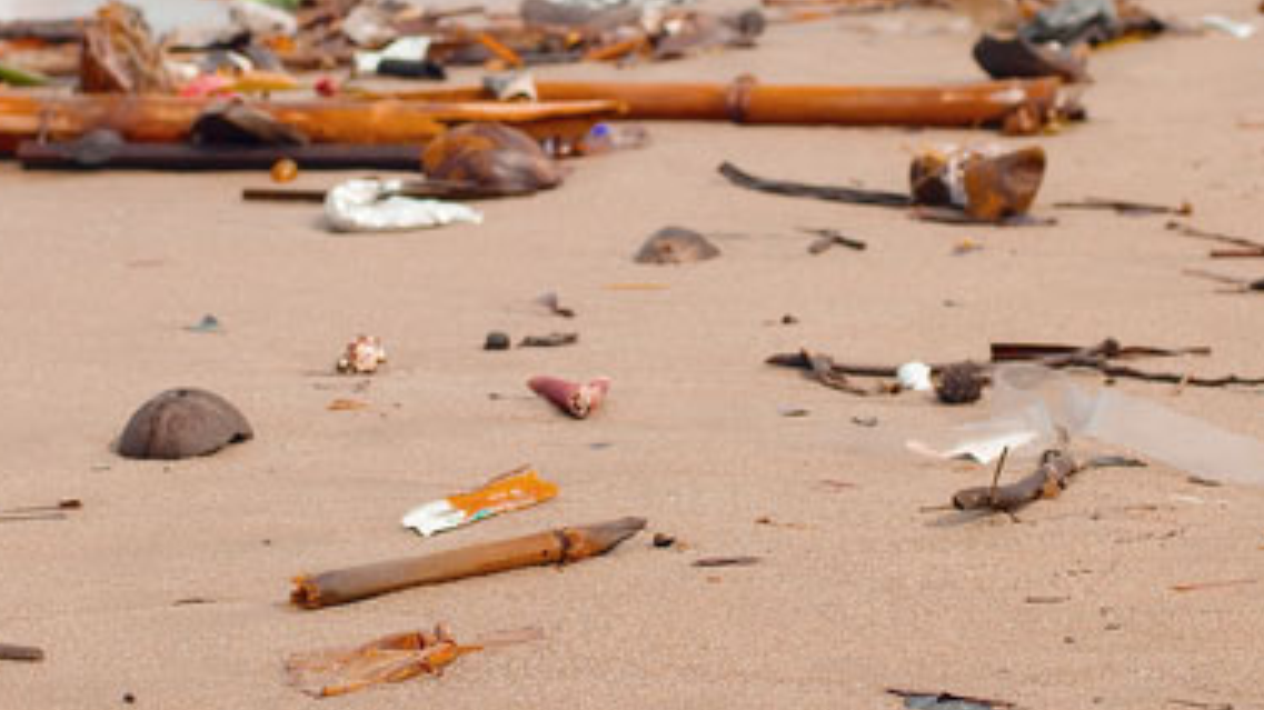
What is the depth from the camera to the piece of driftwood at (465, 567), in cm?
277.7
